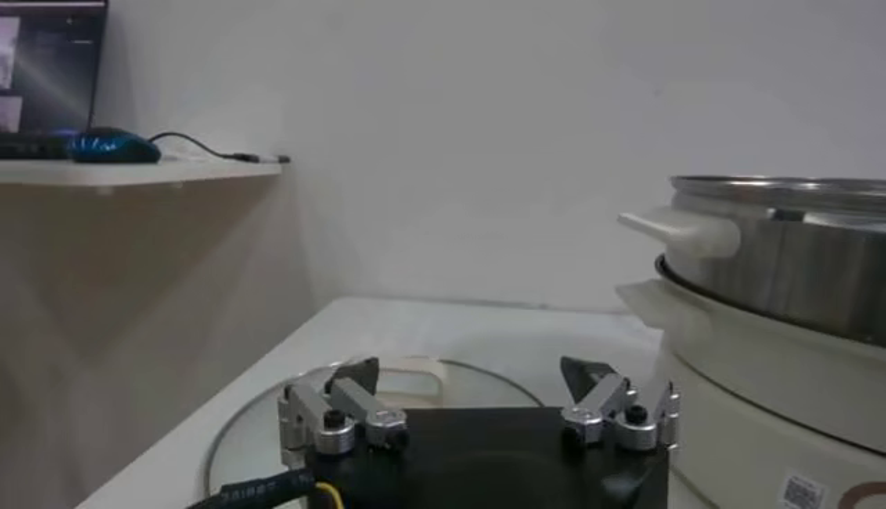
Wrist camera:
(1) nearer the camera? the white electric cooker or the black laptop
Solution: the white electric cooker
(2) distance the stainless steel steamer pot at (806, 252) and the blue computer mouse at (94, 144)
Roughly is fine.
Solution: 600 mm
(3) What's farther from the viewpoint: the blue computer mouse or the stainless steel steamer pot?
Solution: the blue computer mouse
